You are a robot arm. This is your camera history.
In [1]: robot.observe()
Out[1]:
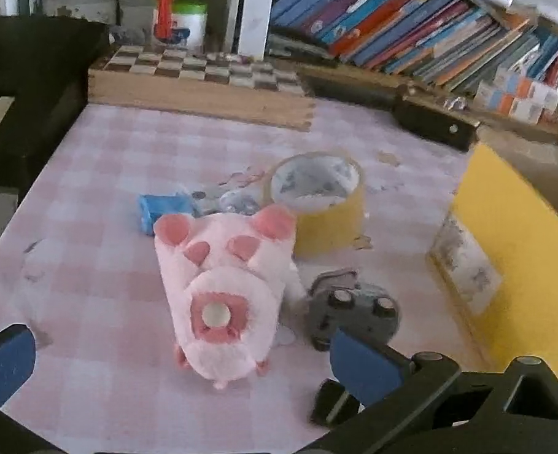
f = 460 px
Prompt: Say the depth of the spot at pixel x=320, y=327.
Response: about 29.1 cm

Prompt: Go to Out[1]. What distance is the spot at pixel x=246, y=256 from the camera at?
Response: about 25.1 cm

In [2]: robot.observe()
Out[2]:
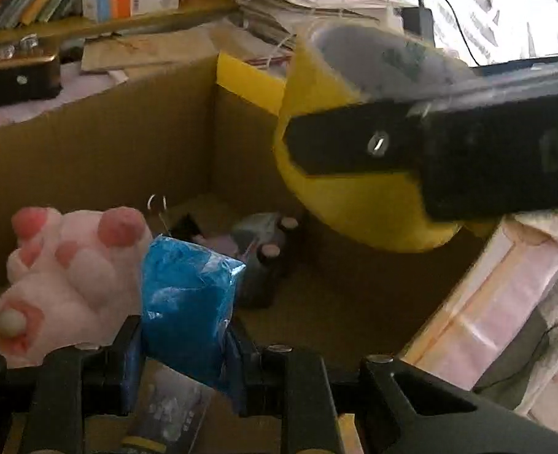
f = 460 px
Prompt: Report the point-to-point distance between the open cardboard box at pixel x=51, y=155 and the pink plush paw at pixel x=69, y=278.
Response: about 8.4 cm

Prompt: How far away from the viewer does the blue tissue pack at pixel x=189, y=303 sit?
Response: about 12.5 cm

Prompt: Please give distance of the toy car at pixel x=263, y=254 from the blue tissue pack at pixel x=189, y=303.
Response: about 13.9 cm

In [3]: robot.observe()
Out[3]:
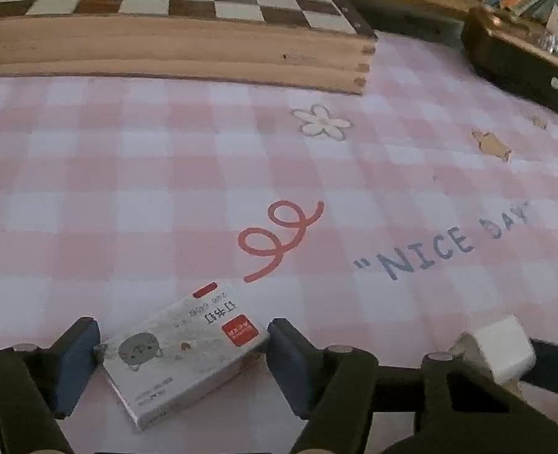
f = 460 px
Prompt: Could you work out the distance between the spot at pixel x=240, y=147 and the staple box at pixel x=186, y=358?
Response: about 14.0 cm

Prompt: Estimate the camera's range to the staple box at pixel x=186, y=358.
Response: about 14.4 cm

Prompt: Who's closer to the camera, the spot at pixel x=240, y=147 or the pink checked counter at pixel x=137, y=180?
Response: the pink checked counter at pixel x=137, y=180

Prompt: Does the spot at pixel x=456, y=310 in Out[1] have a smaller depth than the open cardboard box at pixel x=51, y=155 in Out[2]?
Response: nope

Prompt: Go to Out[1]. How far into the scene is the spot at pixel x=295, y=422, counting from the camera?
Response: about 24.9 cm

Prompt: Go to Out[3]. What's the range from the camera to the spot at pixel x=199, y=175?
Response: about 23.0 cm

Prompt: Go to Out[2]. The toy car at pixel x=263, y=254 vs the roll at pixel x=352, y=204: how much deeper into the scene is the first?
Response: about 13.4 cm

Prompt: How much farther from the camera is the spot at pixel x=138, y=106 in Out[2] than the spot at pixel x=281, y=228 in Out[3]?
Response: 5.1 cm

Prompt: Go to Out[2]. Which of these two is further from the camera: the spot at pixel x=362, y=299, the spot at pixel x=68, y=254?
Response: the spot at pixel x=362, y=299

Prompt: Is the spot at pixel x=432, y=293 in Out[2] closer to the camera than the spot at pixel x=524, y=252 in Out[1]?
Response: yep

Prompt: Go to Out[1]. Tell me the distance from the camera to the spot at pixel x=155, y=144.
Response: about 47.1 cm

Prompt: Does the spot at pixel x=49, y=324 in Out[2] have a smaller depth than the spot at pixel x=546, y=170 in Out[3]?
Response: yep

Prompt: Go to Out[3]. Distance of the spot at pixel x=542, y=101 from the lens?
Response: about 40.5 cm

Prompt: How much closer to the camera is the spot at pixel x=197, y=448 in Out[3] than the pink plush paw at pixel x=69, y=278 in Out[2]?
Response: 5.6 cm

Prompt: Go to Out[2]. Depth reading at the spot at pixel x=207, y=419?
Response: about 22.1 cm

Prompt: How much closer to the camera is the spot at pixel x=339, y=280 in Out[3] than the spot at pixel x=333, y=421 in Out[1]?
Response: 4.3 cm

